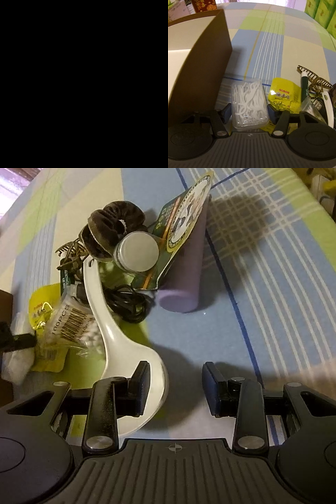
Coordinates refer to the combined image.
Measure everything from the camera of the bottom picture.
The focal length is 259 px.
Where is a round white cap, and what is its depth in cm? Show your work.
Location: (138, 250)
Opposite edges: (129, 273), (143, 231)
Size in the image = sqrt((143 - 129)^2 + (273 - 231)^2) = 44 px
Physical size: about 3.6 cm
Distance from the camera = focal length * physical size / size in the image = 259 * 3.6 / 44 = 21.2 cm
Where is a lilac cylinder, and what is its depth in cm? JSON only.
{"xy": [186, 271], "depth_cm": 18.3}
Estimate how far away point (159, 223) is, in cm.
24.0
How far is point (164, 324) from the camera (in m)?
0.213
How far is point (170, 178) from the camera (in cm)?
26.5
